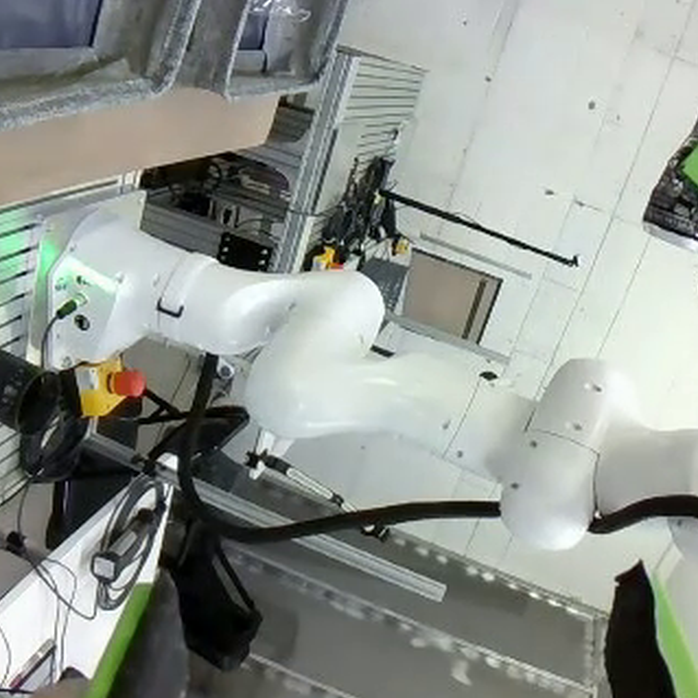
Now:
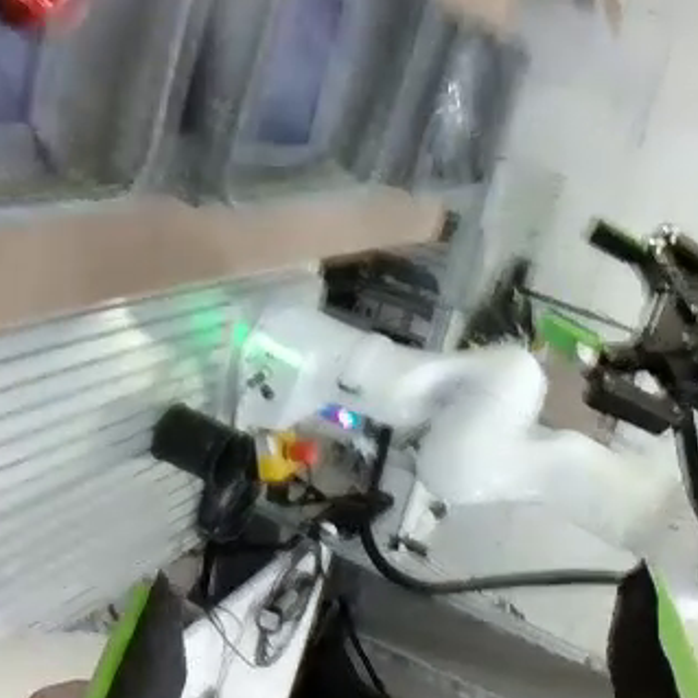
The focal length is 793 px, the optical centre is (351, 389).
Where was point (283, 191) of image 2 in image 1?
[41, 106]
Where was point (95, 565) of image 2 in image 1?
out of view
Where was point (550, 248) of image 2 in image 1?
[411, 147]
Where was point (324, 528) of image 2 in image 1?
[162, 463]
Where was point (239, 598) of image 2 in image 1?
[69, 548]
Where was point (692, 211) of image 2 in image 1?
[561, 106]
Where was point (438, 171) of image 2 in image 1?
[264, 69]
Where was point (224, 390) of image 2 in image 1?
[32, 323]
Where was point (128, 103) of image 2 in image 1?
out of view
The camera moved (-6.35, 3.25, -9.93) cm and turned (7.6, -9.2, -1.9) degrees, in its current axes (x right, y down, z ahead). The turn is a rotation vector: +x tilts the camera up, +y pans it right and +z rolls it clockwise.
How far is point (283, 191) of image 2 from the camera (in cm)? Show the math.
Match in image 1: (41, 106)
Lens distortion: too large to triangulate
Estimated depth ≈ 61.2 cm
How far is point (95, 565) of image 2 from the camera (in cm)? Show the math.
Match in image 1: out of view, so can't triangulate
Estimated depth ≈ 97.1 cm
